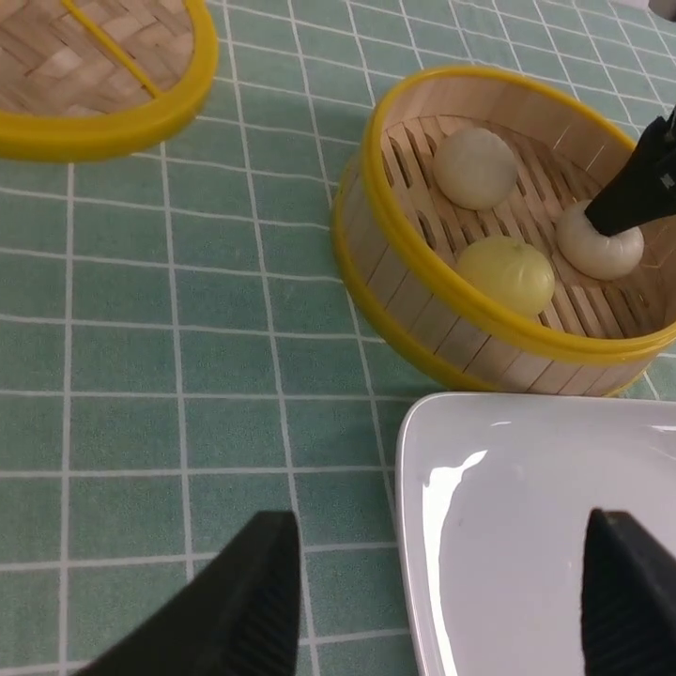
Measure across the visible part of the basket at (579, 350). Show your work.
Actual size ~ 20.3 cm
Edge pixels: (370, 122), (649, 361)
Apparent size = sqrt((649 - 370)**2 + (361 - 122)**2) = 367 px
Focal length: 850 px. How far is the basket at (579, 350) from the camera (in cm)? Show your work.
Depth = focal length * actual size / apparent size = 850 * 20.3 / 367 = 47.0 cm
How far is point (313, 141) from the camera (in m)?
0.546
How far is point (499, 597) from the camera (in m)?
0.401
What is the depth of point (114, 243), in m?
0.439
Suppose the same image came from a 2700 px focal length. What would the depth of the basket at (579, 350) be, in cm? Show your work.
Depth = focal length * actual size / apparent size = 2700 * 20.3 / 367 = 149.3 cm
